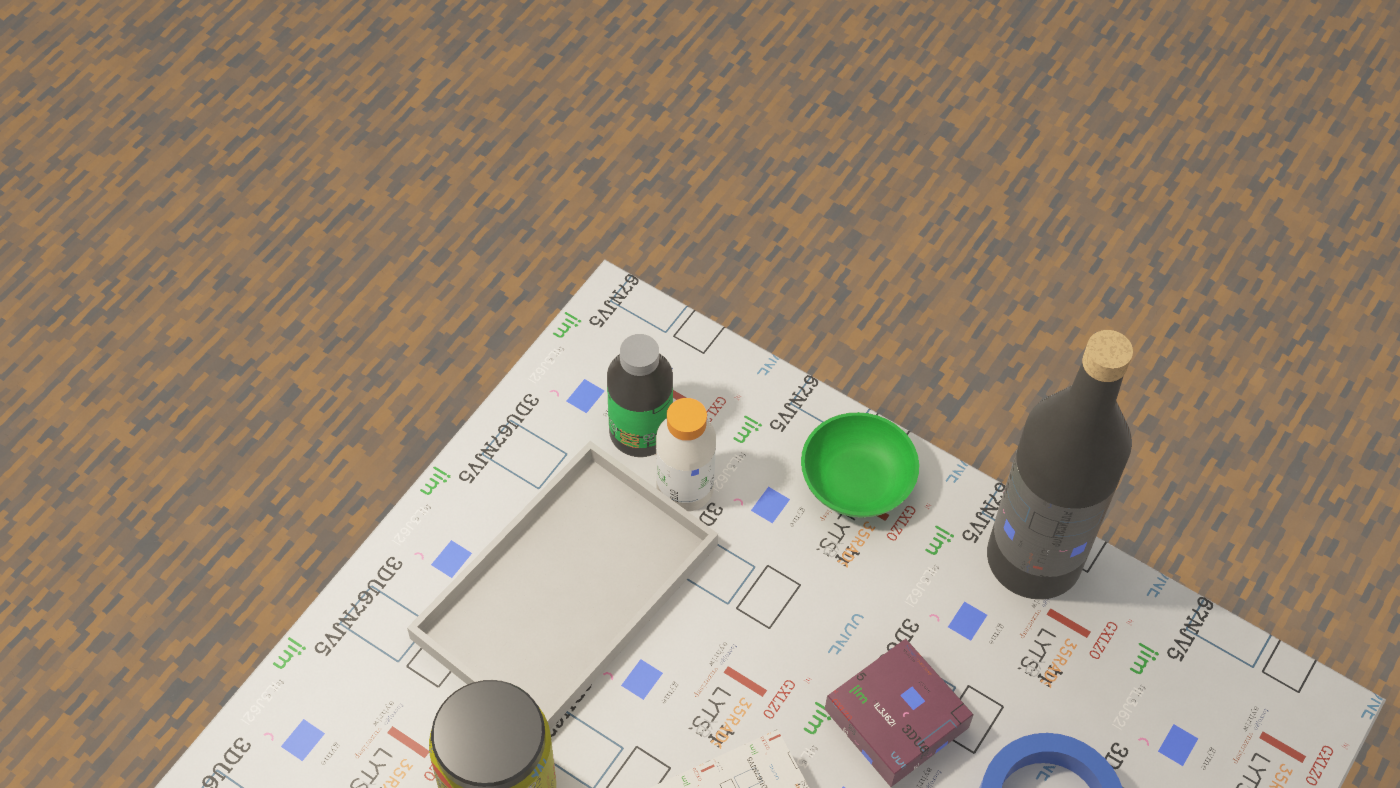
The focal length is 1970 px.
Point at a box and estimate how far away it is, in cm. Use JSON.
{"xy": [898, 712], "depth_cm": 144.7}
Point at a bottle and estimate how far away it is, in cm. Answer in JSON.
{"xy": [638, 395], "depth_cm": 151.3}
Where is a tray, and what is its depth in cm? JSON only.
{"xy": [565, 583], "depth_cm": 152.5}
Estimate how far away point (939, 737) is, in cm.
143.8
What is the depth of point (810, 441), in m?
1.568
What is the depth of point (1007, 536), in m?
1.481
